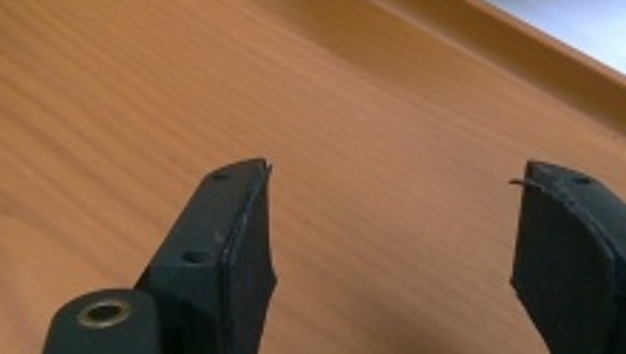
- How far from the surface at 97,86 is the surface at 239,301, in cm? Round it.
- 12 cm.
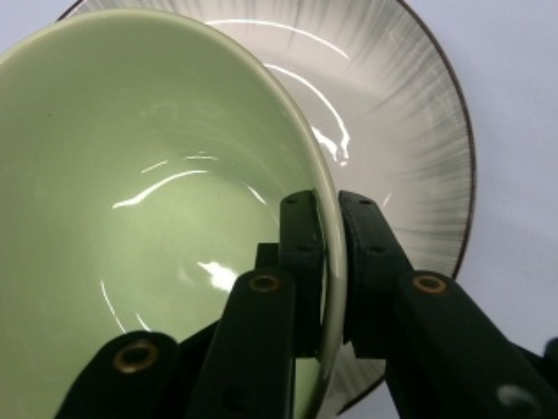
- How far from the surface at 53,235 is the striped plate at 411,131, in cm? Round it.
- 15 cm.
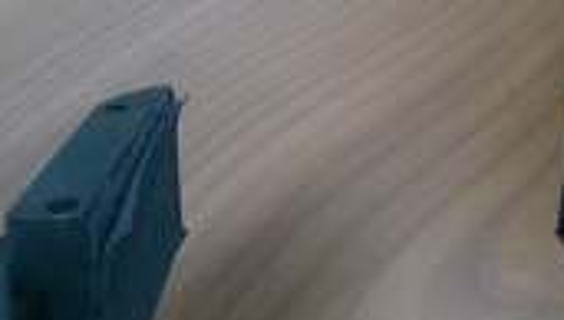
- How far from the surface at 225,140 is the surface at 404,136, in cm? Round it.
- 4 cm.
